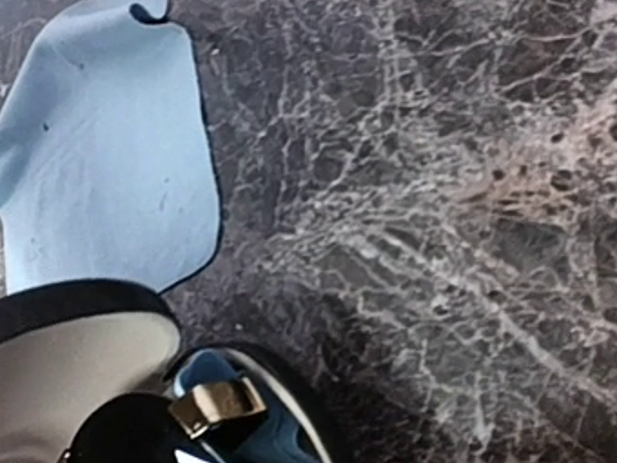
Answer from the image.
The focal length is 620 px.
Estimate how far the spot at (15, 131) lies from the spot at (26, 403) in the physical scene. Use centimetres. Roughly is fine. 16 centimetres.
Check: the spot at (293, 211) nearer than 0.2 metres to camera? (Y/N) Y.
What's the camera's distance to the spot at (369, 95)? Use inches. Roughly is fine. 5 inches.
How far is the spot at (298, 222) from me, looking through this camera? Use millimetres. 137 millimetres.
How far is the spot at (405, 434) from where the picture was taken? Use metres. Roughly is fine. 0.11 metres.
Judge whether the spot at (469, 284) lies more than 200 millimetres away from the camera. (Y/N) N.
